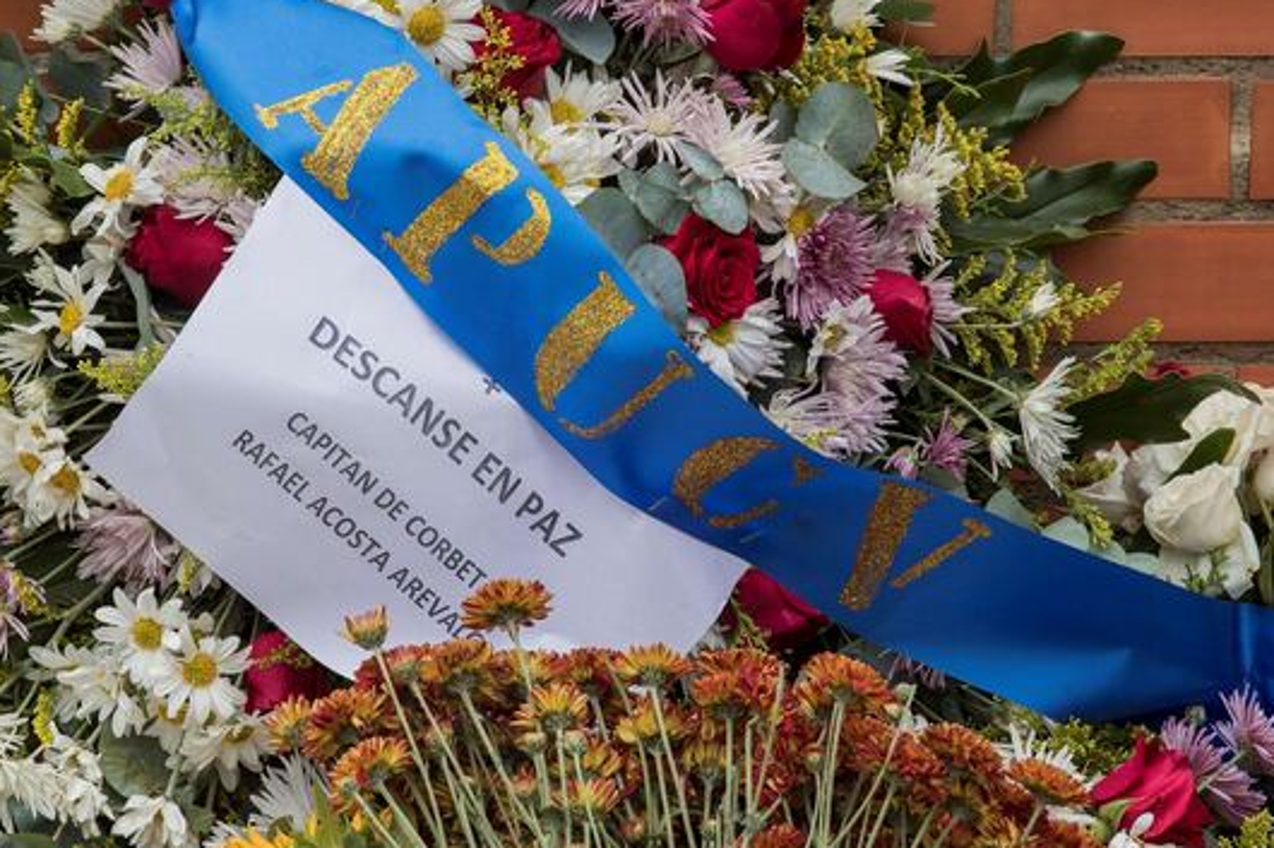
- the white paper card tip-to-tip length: 0.27 m
